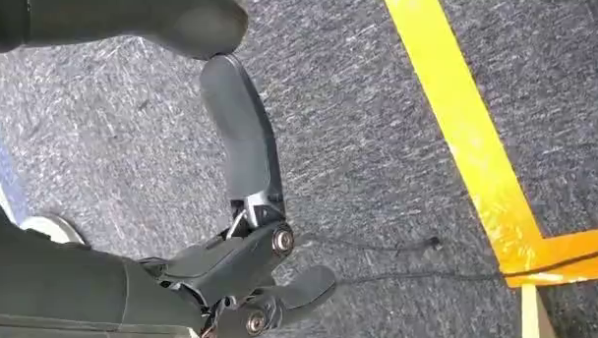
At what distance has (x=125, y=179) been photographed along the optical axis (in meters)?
0.938

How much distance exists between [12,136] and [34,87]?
0.622ft

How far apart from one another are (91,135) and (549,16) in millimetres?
894

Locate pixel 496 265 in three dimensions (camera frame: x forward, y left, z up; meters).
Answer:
(0.640, -0.282, -0.140)

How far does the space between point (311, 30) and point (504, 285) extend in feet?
1.567

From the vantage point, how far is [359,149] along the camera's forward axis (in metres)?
0.690

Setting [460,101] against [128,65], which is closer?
[460,101]

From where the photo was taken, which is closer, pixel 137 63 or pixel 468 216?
pixel 468 216

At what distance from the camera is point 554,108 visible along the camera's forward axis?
1.866ft

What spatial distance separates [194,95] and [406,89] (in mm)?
397

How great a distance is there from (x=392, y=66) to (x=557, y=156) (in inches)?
9.62

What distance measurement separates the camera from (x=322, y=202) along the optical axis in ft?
2.419

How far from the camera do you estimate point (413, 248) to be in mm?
686

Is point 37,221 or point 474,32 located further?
point 37,221

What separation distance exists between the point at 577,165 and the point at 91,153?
0.933m

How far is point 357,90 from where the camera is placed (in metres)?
0.671

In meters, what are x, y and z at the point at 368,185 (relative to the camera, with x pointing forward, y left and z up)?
(0.696, -0.109, -0.026)

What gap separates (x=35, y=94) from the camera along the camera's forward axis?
101.6cm

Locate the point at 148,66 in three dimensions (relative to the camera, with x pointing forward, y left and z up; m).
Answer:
(0.841, 0.308, 0.210)

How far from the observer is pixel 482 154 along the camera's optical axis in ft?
2.019

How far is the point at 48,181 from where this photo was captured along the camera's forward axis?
106.6cm
